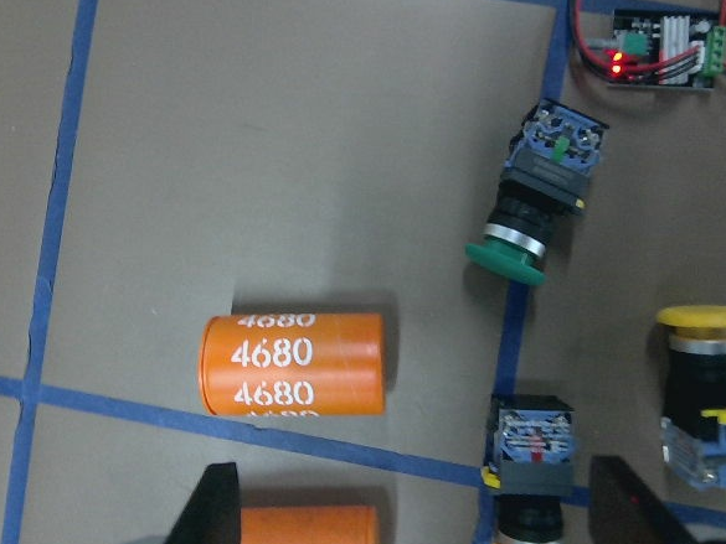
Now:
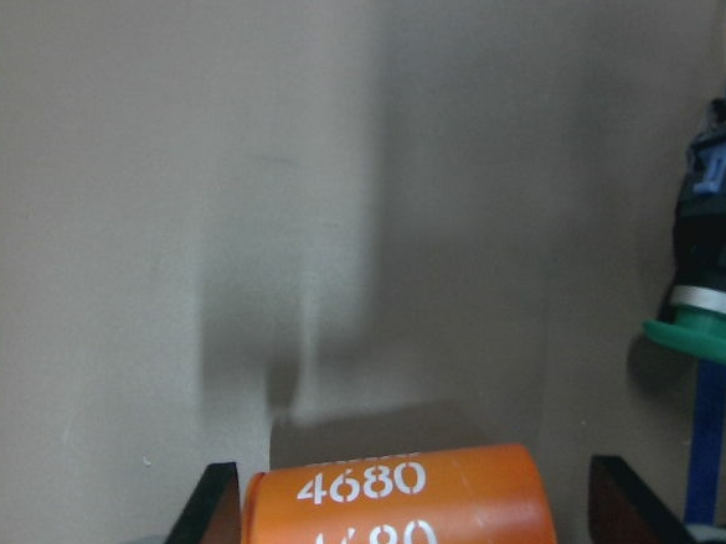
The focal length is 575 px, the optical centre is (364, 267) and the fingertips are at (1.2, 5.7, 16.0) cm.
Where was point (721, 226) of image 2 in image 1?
[510, 187]
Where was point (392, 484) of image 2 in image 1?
[294, 321]
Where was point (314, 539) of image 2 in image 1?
[243, 342]
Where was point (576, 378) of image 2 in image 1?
[430, 284]
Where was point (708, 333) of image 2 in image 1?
[497, 252]
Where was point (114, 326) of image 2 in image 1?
[143, 222]
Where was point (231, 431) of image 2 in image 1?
[208, 296]
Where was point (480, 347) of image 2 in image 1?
[370, 258]
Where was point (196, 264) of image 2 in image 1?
[198, 188]
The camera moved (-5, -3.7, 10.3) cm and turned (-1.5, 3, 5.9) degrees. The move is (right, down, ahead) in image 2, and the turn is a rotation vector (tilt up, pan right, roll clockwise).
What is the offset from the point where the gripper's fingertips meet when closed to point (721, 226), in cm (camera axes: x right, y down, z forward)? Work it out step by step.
In image 1: (510, 187)
Lens distortion: small
Corrected for the turn = (510, 187) rotated by (1.5, -3, -5.9) degrees = (469, 160)
Shift in x = 469 - 721 = -252 px
Pixels from centre = 469 - 364 = 105 px
Depth = (focal length * move right - pixels from centre * move ahead) / shift = (575 * (-5) - 105 * 10.3) / (-252) = (-2875 - 1081.5) / (-252) = -3956.5 / (-252) = 15.7 cm
Right of the camera = (x - centre x) * depth / focal length = (721 - 364) * 15.7 / 575 = 9.7 cm
Down from the camera = (y - centre y) * depth / focal length = (226 - 267) * 15.7 / 575 = -1.1 cm
Offset = (right, down, depth) - fingertips = (9.7, -1.1, 15.7) - (1.2, 5.7, 16.0) = (8.5, -6.8, -0.3) cm
Between the fingers? no
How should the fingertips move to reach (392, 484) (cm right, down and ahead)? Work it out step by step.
In image 1: (294, 321)
Lens distortion: small
Corrected for the turn = (294, 321) rotated by (1.5, -3, -5.9) degrees = (269, 315)
Shift in y = 315 - 484 = -169 px
Pixels from centre = 315 - 267 = 48 px
Depth = (focal length * move down - pixels from centre * move ahead) / shift = (575 * (-3.7) - 48 * 10.3) / (-169) = (-2127.5 - 494.4) / (-169) = -2621.9 / (-169) = 15.5 cm
Right of the camera = (x - centre x) * depth / focal length = (392 - 364) * 15.5 / 575 = 0.8 cm
Down from the camera = (y - centre y) * depth / focal length = (484 - 267) * 15.5 / 575 = 5.8 cm
Offset = (right, down, depth) - fingertips = (0.8, 5.8, 15.5) - (1.2, 5.7, 16.0) = (-0.4, 0.1, -0.5) cm
Between the fingers? yes
